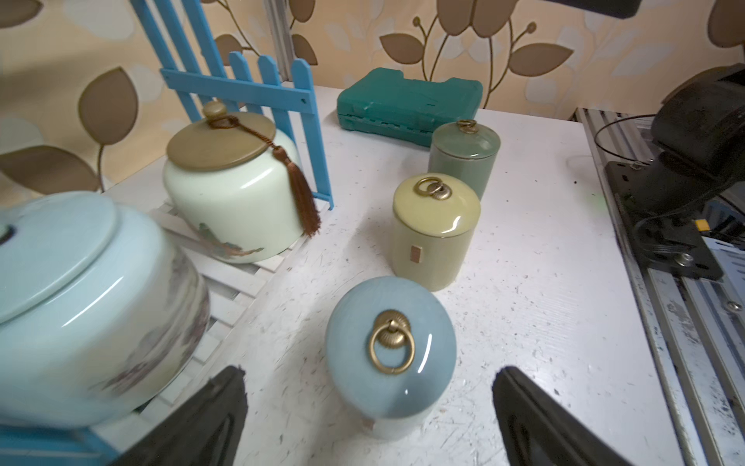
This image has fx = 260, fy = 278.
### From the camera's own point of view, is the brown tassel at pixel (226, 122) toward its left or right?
Left.

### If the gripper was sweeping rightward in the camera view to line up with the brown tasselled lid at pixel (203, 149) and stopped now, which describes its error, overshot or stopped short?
Overshot.

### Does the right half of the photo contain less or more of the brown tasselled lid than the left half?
Less.

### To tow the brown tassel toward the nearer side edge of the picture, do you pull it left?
Yes.

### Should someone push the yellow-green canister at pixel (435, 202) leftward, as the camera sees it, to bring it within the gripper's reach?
Yes.

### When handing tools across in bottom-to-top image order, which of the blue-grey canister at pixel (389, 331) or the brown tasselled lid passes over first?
The blue-grey canister.

